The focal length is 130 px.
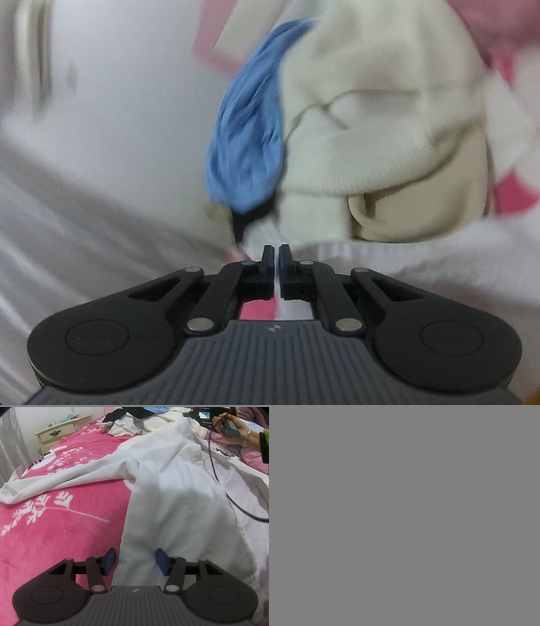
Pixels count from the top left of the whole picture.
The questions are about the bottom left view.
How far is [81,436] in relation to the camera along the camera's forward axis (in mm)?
449

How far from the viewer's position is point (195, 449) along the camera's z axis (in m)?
0.323

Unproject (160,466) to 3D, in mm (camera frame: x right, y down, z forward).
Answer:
(56, -120, 256)

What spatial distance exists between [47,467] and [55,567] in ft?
1.063

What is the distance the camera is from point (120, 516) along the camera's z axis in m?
0.184

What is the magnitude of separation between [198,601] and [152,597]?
0.023 meters

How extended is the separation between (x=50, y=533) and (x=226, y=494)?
1.101 ft

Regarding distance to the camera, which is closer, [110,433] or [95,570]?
[95,570]

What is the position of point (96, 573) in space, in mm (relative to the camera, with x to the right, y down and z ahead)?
(-26, 35, 75)

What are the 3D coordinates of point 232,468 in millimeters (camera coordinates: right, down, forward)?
(288, -156, 265)

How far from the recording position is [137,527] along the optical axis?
0.162 metres

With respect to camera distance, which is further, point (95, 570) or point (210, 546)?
point (210, 546)

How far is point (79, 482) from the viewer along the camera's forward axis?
0.214 m

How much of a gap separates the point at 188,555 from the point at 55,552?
0.178 m

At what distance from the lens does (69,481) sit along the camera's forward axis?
0.698ft

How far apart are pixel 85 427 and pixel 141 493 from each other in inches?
33.80

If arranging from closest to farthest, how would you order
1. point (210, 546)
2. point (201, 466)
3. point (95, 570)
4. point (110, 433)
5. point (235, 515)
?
point (95, 570), point (210, 546), point (235, 515), point (201, 466), point (110, 433)

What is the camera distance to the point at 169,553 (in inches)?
5.77

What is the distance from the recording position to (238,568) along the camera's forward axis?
122 mm

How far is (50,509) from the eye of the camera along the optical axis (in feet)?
0.606

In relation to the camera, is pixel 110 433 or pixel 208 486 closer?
pixel 208 486

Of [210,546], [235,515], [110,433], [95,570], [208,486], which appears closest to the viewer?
[95,570]

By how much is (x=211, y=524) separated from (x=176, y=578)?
134 millimetres
